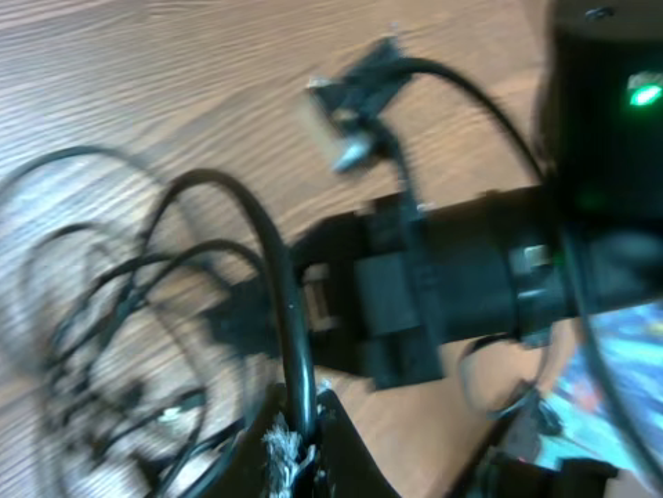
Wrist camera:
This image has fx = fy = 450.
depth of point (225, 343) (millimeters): 204
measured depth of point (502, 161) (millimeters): 669
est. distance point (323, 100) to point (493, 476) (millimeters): 477
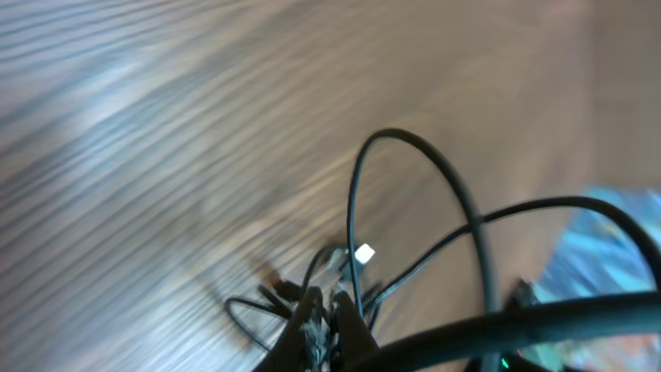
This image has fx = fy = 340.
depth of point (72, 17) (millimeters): 151
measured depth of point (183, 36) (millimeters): 182
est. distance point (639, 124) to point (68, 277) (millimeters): 905
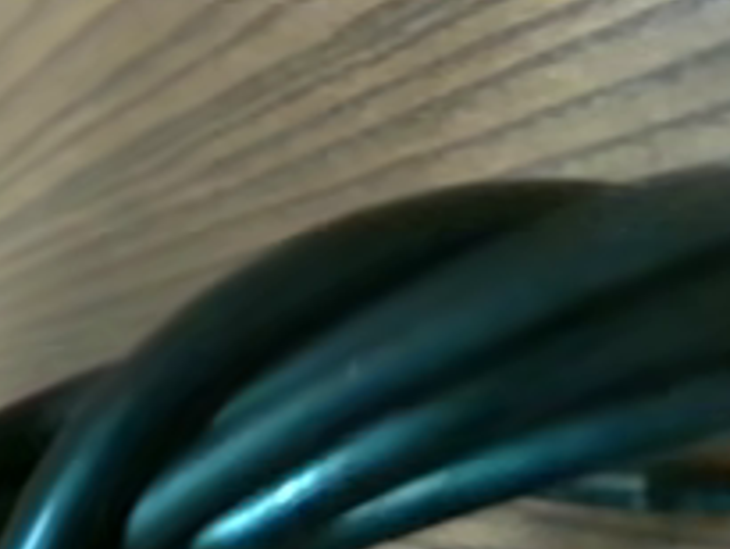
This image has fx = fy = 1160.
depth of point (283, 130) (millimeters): 241
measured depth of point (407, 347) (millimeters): 82
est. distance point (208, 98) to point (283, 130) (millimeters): 24
